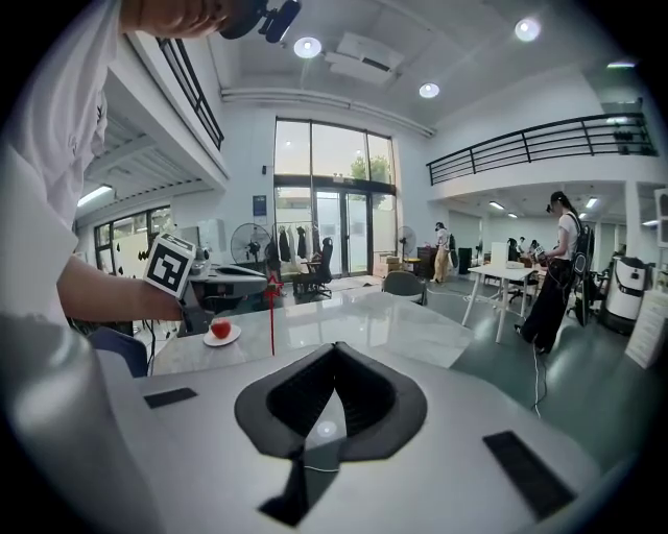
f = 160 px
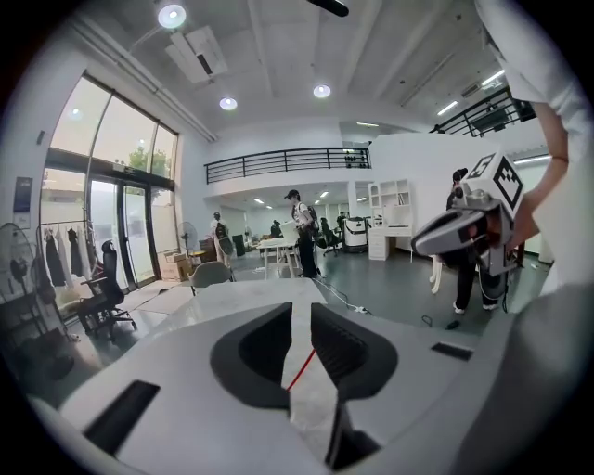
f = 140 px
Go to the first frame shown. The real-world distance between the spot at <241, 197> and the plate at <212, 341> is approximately 3301 millimeters.
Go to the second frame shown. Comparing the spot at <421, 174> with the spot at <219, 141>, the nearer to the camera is the spot at <421, 174>.
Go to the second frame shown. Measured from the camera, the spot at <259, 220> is 6826 millimeters away.
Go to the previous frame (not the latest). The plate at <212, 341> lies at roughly 474 millimeters from the camera.
